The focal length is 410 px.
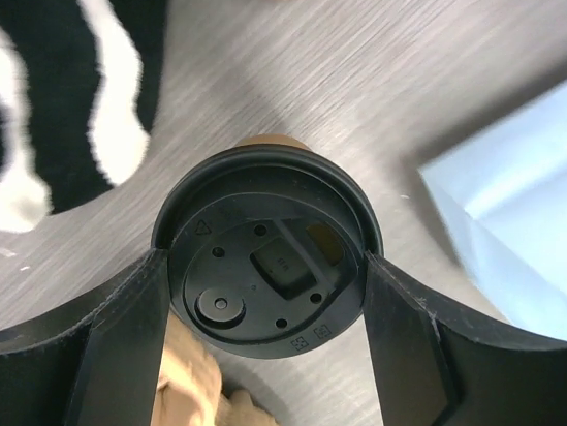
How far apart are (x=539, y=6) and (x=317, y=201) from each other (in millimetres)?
247

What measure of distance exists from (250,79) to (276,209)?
171 millimetres

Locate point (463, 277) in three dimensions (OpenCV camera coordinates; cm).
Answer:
(14.3, 5.1, 32.5)

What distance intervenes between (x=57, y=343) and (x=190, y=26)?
9.61 inches

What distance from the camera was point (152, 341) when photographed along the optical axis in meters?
0.120

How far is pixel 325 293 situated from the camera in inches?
5.68

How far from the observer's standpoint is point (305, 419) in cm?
36.1

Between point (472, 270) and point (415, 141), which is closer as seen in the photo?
point (415, 141)

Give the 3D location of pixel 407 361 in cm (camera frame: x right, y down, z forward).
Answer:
(3.0, 3.6, 9.9)

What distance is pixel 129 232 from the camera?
11.94 inches

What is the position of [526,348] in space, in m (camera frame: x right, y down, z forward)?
(0.035, 0.020, 0.059)

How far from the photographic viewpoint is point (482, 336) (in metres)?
0.073

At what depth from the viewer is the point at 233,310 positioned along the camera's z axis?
0.148m

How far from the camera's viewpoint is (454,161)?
291 millimetres

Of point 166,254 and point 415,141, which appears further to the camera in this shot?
point 415,141

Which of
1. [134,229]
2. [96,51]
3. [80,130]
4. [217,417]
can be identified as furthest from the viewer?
[134,229]

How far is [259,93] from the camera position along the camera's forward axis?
0.909 ft

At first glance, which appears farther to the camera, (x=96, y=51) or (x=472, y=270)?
(x=472, y=270)

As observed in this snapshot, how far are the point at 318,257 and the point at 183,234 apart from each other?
46 millimetres

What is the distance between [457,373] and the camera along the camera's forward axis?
73 millimetres

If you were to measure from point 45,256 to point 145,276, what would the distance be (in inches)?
9.46

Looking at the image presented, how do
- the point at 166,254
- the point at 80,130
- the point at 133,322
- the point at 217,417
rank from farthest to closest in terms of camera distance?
the point at 217,417 → the point at 80,130 → the point at 166,254 → the point at 133,322
